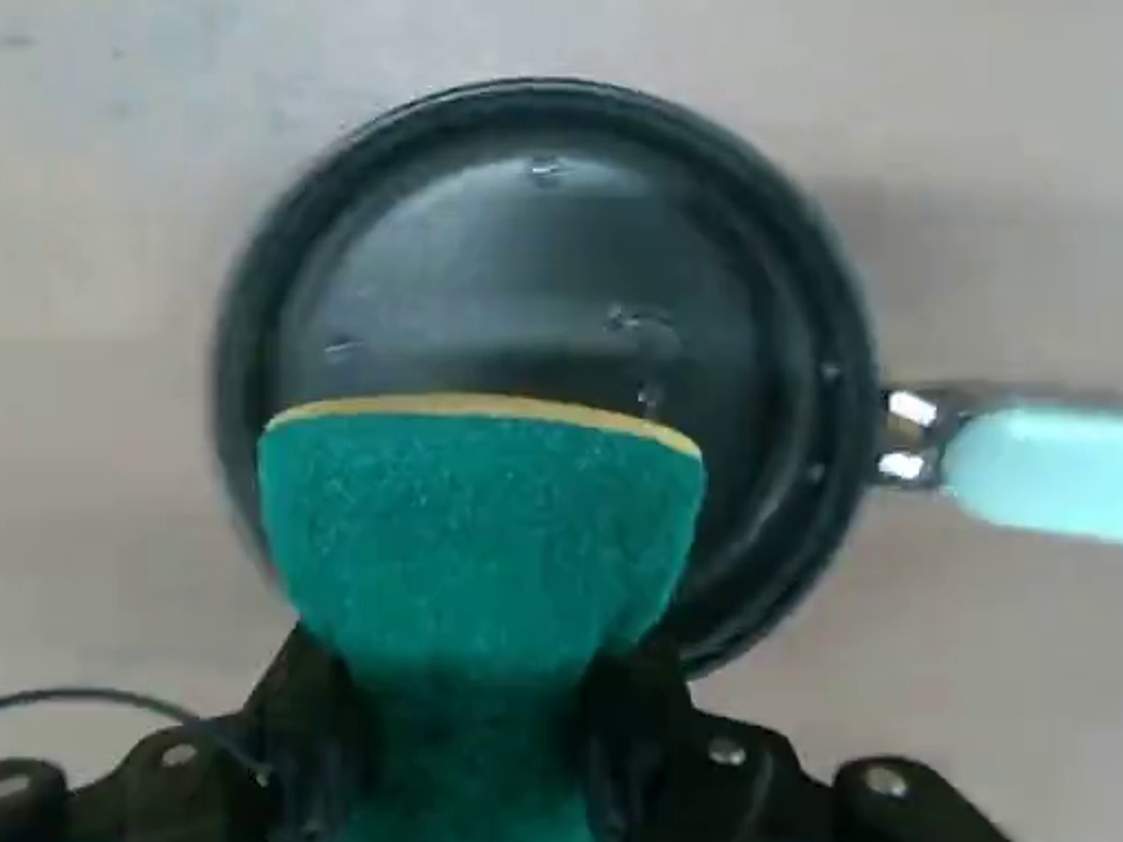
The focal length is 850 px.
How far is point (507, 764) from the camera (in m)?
0.124
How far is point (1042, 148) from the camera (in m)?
0.208
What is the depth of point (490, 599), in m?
0.121
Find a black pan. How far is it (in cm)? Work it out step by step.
Position in the image: (556, 259)
Endpoints: (238, 263), (874, 442)
Span in the image = sqrt((874 - 238)**2 + (442 - 263)**2) = 661 px
Actual span ~ 15.9 cm
Depth = focal length * actual span / span in the image = 850 * 15.9 / 661 = 20.4 cm
